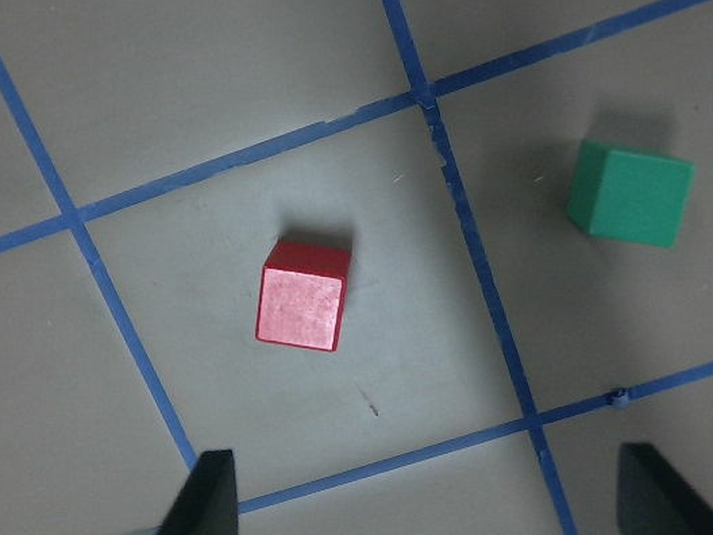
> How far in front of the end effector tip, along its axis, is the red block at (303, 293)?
About 19.9 centimetres.
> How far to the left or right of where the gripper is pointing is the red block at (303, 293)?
Left 5.4 centimetres.
